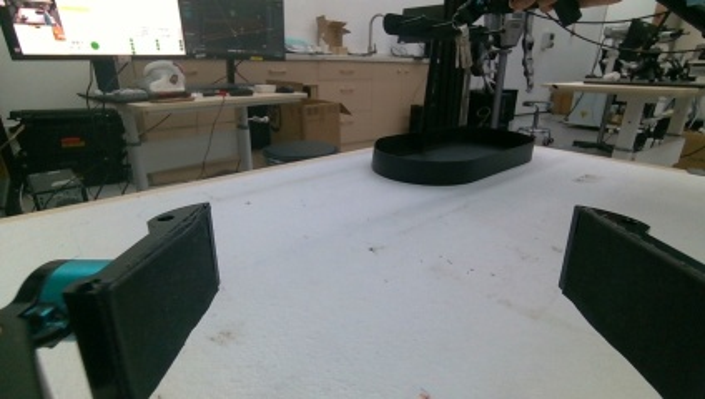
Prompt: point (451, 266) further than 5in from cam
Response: yes

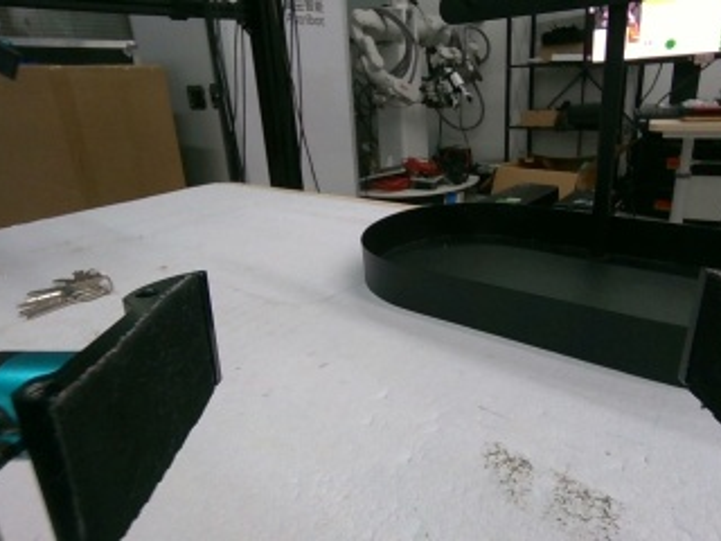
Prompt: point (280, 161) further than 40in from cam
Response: yes

